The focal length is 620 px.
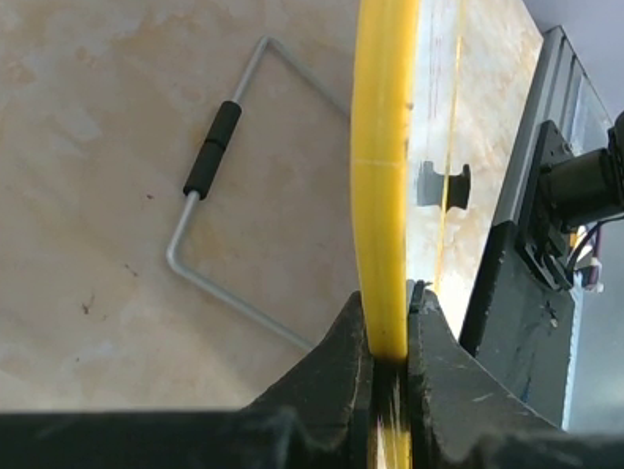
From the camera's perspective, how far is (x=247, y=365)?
0.270 metres

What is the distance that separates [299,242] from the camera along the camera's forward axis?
31.2cm

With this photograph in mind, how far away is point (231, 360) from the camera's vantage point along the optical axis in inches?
10.40

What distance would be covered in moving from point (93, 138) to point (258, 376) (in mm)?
118

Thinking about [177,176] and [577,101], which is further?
[577,101]

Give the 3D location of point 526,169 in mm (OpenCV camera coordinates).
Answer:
(192, -58, 534)

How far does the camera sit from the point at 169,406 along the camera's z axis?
0.240m

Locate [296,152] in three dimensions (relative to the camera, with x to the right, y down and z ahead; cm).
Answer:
(-0.8, -4.4, 33.0)

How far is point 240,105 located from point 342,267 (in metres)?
0.098

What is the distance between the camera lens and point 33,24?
24.4cm

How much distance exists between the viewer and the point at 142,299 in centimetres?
24.4

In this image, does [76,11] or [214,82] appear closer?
[76,11]

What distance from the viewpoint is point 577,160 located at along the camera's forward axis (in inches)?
19.79

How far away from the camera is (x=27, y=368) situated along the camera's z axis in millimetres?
209

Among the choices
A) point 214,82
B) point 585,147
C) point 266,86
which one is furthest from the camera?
point 585,147

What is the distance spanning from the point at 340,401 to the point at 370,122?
0.120 feet

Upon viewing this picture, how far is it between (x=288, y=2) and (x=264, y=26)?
33 millimetres

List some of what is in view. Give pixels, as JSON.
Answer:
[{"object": "bent wire stand", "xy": [212, 150]}]
